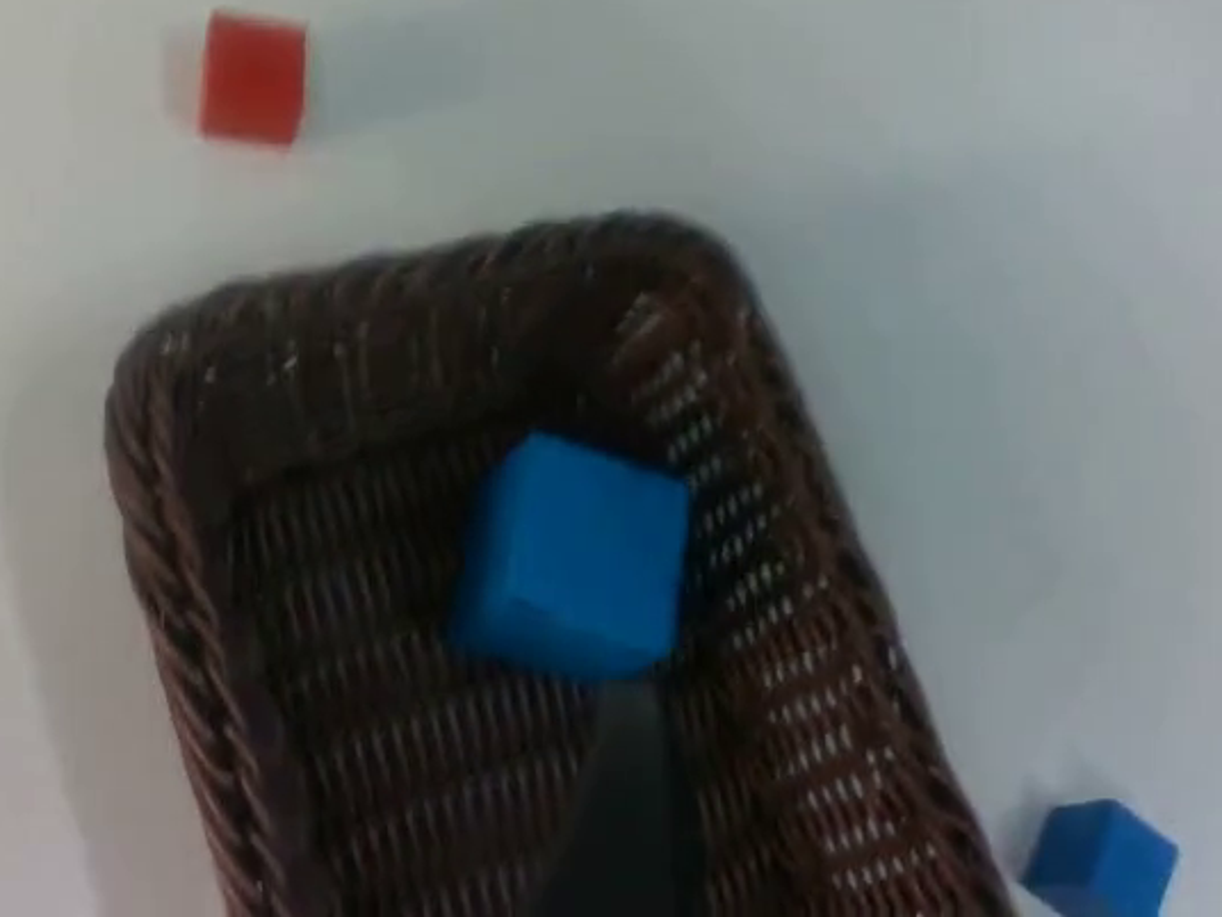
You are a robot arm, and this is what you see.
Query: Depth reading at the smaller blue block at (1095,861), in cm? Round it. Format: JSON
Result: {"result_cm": 43}
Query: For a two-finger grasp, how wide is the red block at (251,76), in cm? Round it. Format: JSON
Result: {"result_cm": 3}
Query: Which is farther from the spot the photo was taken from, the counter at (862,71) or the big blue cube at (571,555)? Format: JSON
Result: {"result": "counter"}
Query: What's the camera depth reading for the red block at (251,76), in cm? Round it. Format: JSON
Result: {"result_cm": 42}
